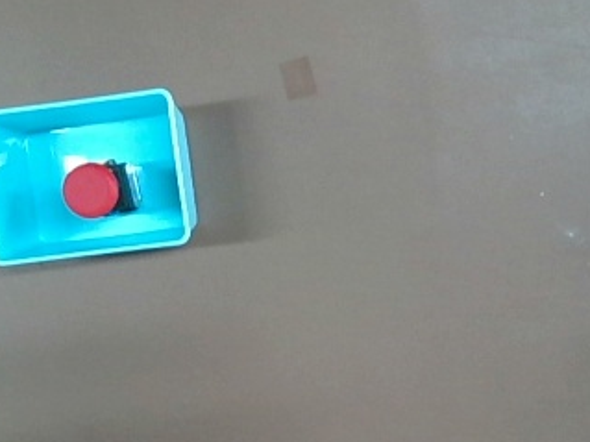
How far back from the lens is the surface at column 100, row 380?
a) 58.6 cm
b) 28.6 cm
a)
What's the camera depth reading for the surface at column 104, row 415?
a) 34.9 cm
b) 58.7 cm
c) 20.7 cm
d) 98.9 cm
b)
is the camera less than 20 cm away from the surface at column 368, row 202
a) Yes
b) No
b)
